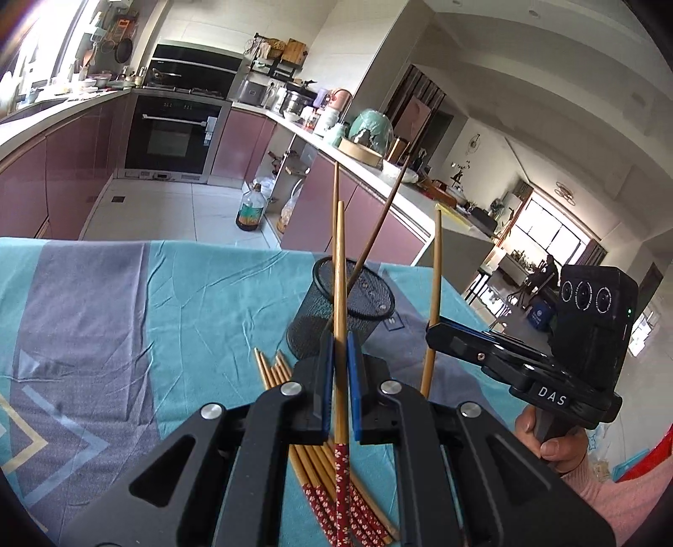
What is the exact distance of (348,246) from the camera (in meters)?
1.082

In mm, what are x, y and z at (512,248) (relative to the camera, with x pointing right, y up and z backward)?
(3910, 525, -4885)

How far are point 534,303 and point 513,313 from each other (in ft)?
1.818

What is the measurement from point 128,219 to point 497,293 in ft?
15.447

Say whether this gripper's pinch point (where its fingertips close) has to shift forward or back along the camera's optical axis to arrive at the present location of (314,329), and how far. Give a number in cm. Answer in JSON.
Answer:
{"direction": "forward", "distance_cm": 11.3}

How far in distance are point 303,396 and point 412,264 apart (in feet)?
2.589

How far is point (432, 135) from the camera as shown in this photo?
3.719m

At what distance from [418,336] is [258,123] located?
2220 millimetres

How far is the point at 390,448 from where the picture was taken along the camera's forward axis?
216 millimetres

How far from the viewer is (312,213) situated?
131.5 centimetres

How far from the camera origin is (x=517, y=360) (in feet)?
0.398

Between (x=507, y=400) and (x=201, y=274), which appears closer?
(x=201, y=274)

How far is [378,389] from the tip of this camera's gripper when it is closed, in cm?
5.5

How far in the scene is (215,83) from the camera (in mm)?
1731

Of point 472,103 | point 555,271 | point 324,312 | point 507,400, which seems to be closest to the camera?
point 324,312

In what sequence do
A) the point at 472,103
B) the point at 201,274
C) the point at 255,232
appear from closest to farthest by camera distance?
the point at 201,274, the point at 255,232, the point at 472,103

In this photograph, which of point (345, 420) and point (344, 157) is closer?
point (345, 420)

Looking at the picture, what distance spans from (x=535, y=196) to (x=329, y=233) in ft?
20.859

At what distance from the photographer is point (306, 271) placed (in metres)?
0.393

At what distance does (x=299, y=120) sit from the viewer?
5.672 ft

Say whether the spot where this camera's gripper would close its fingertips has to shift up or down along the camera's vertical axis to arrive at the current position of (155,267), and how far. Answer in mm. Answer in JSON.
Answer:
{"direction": "up", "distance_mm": 39}

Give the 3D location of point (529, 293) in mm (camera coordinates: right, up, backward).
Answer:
(3479, -413, -3782)

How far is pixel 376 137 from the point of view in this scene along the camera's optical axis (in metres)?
1.524

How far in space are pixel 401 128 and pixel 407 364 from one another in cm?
379.3

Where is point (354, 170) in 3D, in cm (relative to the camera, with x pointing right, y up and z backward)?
(6.5, 42.5, -103.1)

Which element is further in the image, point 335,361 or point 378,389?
point 335,361

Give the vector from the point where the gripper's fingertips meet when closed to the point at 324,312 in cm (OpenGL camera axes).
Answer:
(-1.3, -0.2, -9.9)
